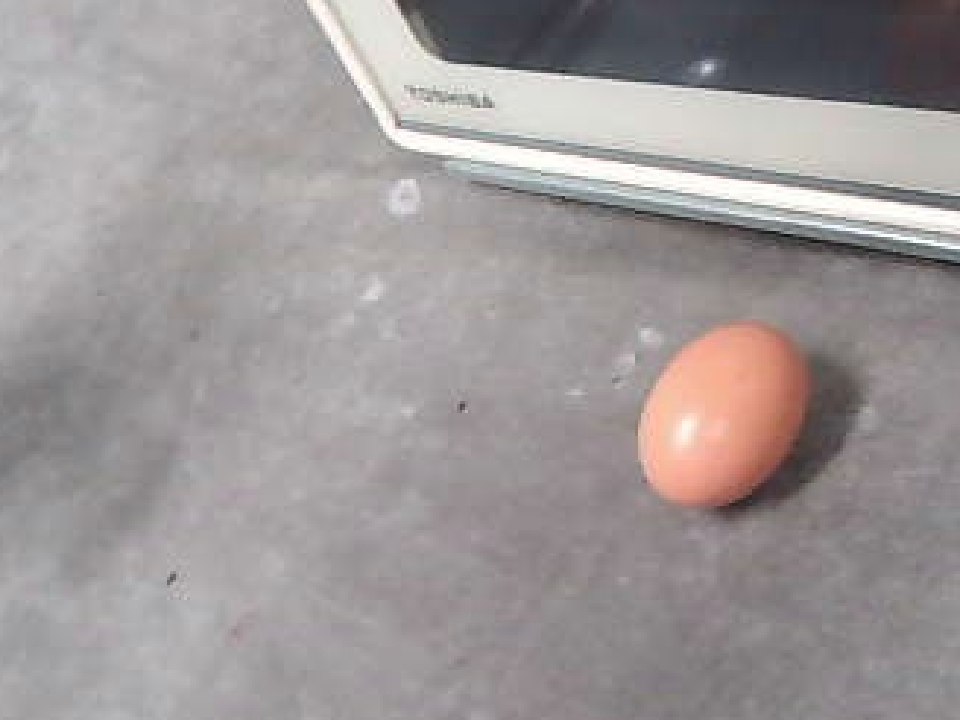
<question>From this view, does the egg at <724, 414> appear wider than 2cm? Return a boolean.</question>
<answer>true</answer>
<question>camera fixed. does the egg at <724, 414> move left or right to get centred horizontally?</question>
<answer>left</answer>
